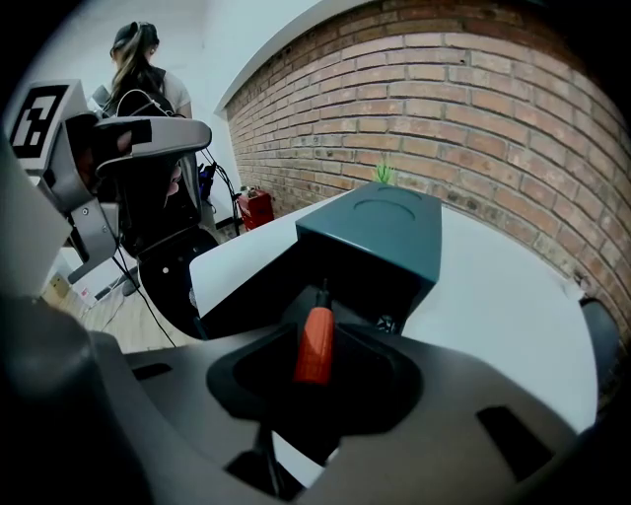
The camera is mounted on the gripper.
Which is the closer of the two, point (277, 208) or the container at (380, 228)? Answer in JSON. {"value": "container at (380, 228)"}
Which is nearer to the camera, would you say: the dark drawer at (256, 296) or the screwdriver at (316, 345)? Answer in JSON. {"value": "screwdriver"}
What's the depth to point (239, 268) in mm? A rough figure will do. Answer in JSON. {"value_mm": 207}
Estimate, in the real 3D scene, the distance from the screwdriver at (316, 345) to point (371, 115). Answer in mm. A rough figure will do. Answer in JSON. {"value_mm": 620}
